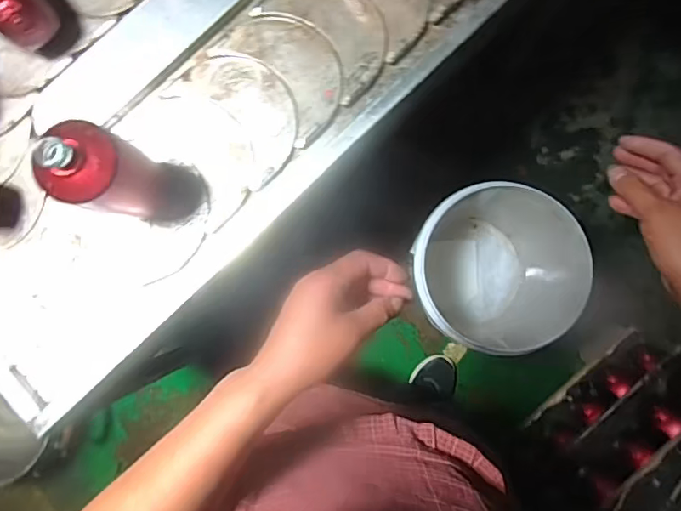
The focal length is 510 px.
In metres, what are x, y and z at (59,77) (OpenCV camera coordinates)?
(-0.359, -0.229, 0.640)

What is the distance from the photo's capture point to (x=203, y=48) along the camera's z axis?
642 millimetres

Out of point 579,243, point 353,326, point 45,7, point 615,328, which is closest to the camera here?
point 353,326

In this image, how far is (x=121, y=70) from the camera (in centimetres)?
64.5

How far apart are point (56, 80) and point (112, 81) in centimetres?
6.9

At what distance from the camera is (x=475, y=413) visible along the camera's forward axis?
1452 mm

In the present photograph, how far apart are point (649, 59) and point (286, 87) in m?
1.163

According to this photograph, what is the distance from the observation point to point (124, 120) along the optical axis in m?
0.648

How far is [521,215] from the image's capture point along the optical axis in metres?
1.243

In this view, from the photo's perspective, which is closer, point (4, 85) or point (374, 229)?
point (4, 85)

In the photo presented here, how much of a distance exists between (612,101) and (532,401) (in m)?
0.805

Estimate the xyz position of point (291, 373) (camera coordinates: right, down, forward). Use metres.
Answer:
(-0.034, 0.081, 0.362)

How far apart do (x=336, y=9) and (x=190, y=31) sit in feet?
0.618

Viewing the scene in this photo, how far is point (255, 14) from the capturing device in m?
0.639

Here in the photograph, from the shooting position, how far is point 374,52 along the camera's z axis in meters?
0.618

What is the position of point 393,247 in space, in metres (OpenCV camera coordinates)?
(0.107, -0.019, 1.035)

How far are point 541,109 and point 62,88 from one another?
1.083m

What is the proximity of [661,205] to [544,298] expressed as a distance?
77.0cm

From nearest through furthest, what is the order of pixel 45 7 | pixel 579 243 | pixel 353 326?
pixel 353 326 → pixel 45 7 → pixel 579 243

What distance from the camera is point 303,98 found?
2.061 feet

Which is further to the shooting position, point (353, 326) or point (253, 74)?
point (253, 74)

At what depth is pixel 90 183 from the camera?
461 millimetres
